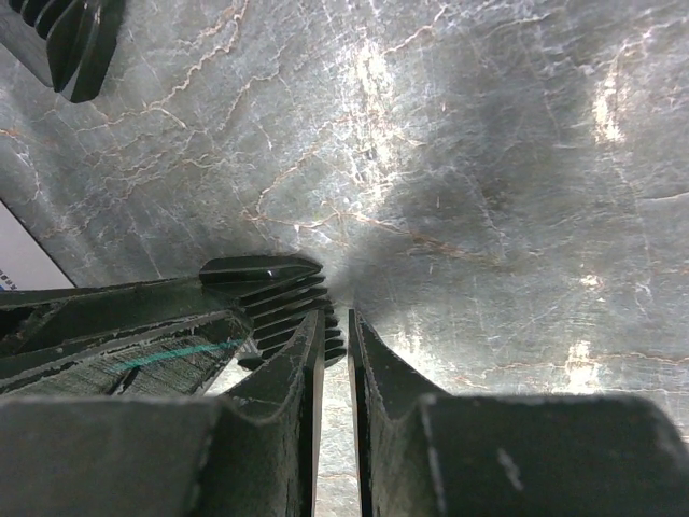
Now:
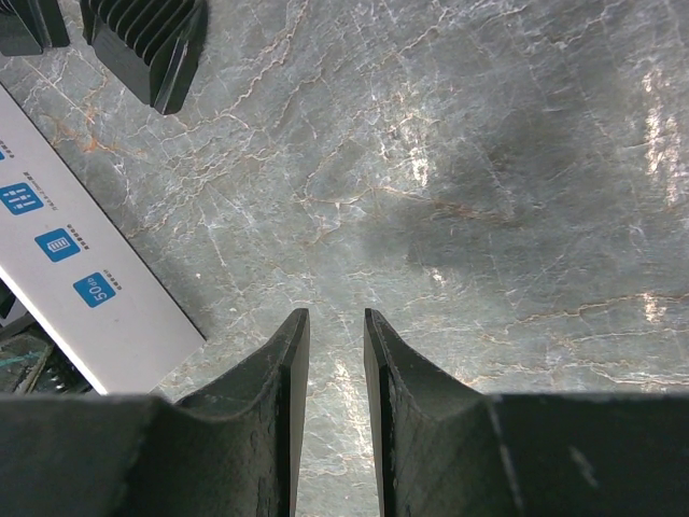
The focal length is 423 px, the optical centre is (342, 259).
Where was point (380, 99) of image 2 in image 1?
[353, 111]
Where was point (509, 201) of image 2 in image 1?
[502, 244]
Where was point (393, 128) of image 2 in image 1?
[368, 147]
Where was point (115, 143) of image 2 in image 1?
[16, 127]
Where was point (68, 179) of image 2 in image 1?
out of view
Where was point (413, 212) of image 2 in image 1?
[387, 245]
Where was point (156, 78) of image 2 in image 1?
[58, 55]
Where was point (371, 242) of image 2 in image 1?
[336, 272]
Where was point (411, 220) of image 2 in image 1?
[384, 253]
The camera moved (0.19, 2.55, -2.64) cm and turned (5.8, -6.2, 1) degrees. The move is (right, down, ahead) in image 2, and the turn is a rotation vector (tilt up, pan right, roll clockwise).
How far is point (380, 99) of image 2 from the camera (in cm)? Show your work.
In image 1: (353, 111)
Lens distortion: small
Corrected for the turn = (353, 111) rotated by (-5.8, 6.2, -1) degrees = (396, 156)
Parallax in y = 156 - 99 = 57 px
Pixels from centre = 156 - 259 = -103 px
Depth = (focal length * move down - pixels from centre * move ahead) / parallax = (423 * 2.55 - (-103) * (-2.64)) / 57 = (1078.65 - 271.92) / 57 = 806.73 / 57 = 14.2 cm
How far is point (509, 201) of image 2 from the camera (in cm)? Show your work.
In image 1: (502, 244)
Lens distortion: small
Corrected for the turn = (502, 244) rotated by (-5.8, 6.2, -1) degrees = (557, 284)
Parallax in y = 284 - 201 = 83 px
Pixels from centre = 284 - 259 = 25 px
Depth = (focal length * move down - pixels from centre * move ahead) / parallax = (423 * 2.55 - 25 * (-2.64)) / 83 = (1078.65 - (-66)) / 83 = 1144.65 / 83 = 13.8 cm
